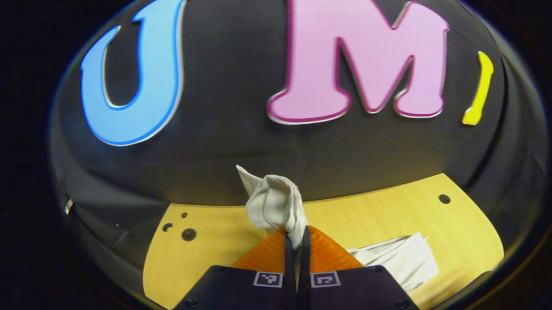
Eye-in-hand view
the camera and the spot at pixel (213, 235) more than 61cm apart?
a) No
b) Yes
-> a) No
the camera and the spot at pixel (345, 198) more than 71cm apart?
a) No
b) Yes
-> a) No
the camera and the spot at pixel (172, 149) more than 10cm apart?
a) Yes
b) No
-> a) Yes
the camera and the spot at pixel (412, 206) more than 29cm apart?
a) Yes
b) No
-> a) Yes
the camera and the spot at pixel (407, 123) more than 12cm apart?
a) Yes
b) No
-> a) Yes
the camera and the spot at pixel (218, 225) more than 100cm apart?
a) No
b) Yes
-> a) No
